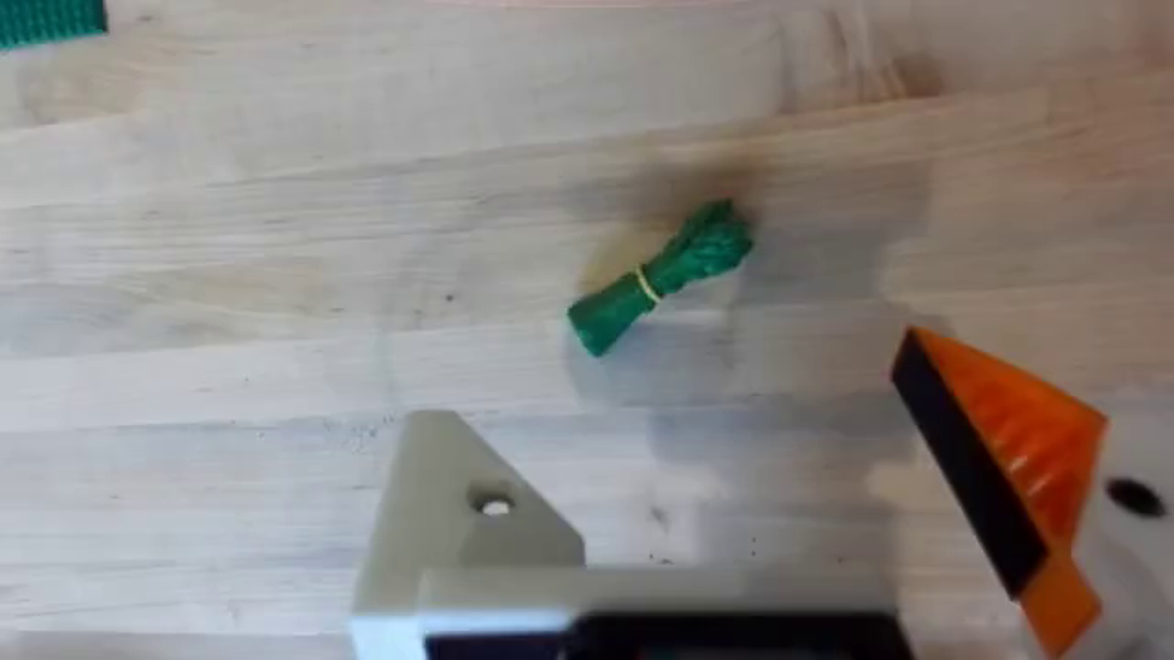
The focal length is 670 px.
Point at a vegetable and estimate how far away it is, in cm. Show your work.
Position in the image: (661, 279)
Endpoints: (579, 342), (743, 218)
Span in the image = √((743 − 579)² + (342 − 218)²) = 206 px
Actual span ≈ 9.9 cm
Depth = focal length × actual span / span in the image = 670 × 9.9 / 206 = 32.2 cm
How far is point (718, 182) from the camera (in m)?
0.332
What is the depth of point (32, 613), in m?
0.447
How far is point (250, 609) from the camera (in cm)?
41.3
